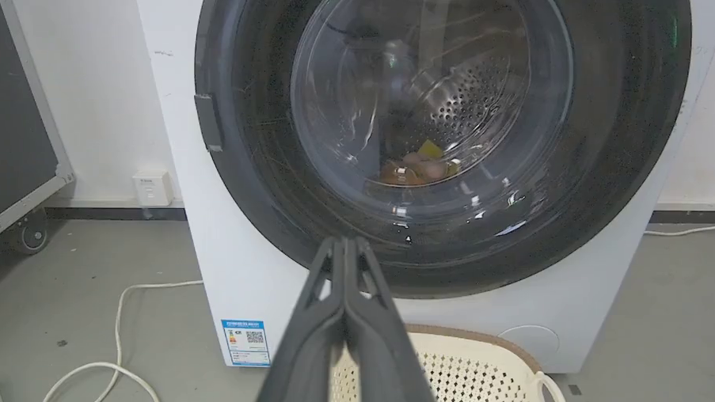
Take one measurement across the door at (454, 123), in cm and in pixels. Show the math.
Physical size ≈ 48.9 cm
Opposite edges: (200, 123), (674, 123)
Size in the image = 674 - 200 = 474 px
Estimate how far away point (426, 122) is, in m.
0.478
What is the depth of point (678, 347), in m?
0.728
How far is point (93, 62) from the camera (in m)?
0.952
